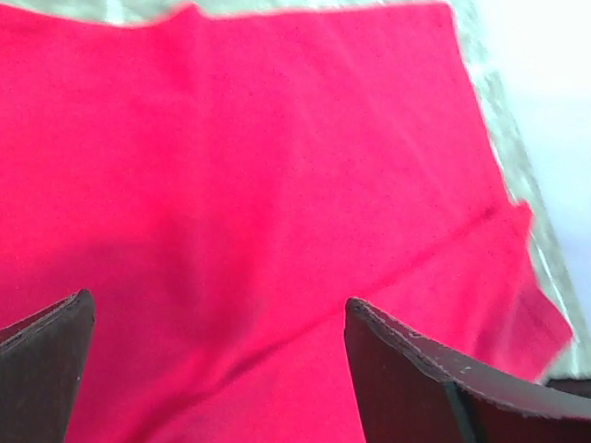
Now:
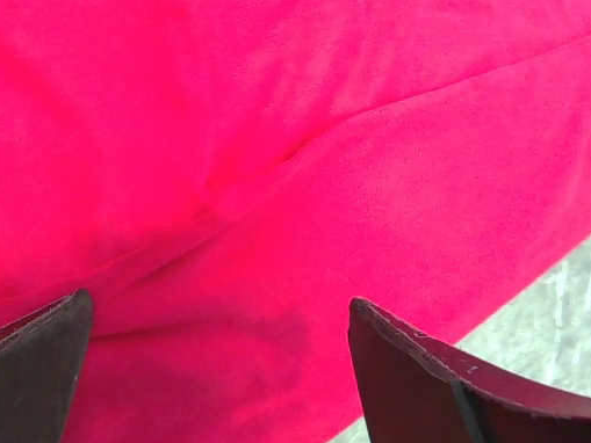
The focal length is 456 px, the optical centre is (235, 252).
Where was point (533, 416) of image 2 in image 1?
on the gripper
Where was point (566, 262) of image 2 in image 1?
out of view
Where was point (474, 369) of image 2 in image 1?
on the gripper
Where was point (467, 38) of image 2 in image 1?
hidden
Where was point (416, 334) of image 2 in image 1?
on the gripper
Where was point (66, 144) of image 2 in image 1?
out of view
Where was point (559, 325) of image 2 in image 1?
out of view
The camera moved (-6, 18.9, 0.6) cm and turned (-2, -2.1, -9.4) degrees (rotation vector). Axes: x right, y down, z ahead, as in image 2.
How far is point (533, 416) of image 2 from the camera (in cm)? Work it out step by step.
Same point in image 1: it moves with the camera, so can't triangulate
Depth ≈ 5.6 cm
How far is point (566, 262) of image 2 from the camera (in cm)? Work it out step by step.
Same point in image 1: out of view, so can't triangulate
Depth ≈ 32.5 cm
